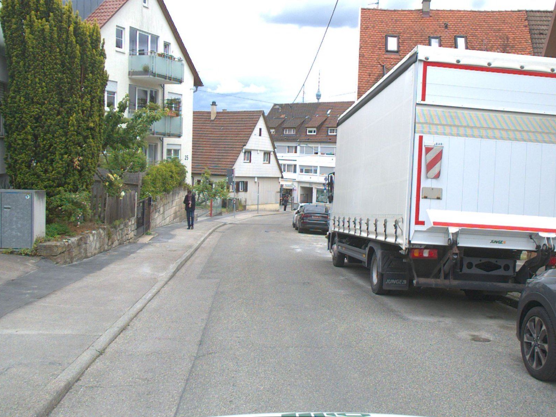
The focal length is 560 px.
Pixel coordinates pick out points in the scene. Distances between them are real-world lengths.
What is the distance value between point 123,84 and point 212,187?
25.1 m

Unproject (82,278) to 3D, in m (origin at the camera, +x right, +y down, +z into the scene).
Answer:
(-3.46, 1.17, 10.05)

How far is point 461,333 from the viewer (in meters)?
7.02

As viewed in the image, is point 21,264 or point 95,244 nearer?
point 21,264

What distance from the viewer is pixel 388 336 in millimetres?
6621

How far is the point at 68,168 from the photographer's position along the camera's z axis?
491 inches

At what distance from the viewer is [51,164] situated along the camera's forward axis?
1234 centimetres

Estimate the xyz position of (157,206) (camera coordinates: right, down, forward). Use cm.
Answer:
(-504, -8, 2378)

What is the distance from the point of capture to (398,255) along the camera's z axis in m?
9.30

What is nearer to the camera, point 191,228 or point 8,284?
point 8,284

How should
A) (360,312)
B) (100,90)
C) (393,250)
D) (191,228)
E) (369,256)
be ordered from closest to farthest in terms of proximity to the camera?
1. (360,312)
2. (393,250)
3. (369,256)
4. (100,90)
5. (191,228)

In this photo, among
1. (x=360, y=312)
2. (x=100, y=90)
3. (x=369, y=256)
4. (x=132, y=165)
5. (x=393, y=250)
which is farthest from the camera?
(x=132, y=165)

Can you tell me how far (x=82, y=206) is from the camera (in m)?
12.8

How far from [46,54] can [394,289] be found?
854cm

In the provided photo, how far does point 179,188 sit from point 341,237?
17605 millimetres

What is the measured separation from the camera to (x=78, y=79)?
12.3m

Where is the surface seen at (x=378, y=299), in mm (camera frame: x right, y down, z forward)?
(1660, 1429, 9175)

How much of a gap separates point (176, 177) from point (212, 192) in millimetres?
25168

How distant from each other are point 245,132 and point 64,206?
4598 centimetres

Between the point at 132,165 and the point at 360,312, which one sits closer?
the point at 360,312

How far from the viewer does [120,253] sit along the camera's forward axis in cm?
1449

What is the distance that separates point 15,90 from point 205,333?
8.22 metres

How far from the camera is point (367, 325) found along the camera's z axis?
23.6ft
